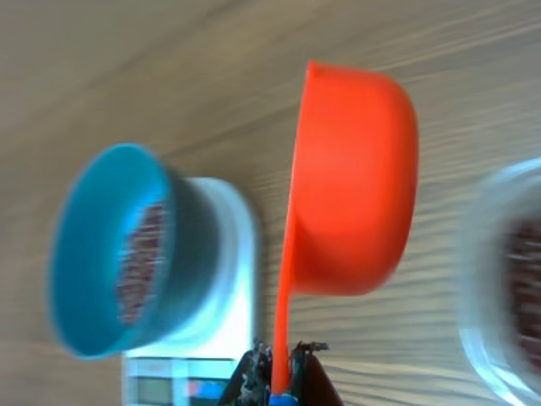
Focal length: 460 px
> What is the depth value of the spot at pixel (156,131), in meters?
About 0.544 meters
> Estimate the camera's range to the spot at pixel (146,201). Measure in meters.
About 0.428 meters
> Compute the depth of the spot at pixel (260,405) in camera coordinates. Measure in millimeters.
About 69 millimeters
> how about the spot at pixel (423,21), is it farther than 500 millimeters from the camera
No
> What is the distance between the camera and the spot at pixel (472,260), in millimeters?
About 214 millimeters
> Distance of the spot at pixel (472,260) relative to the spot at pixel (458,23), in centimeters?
About 19.4 centimeters
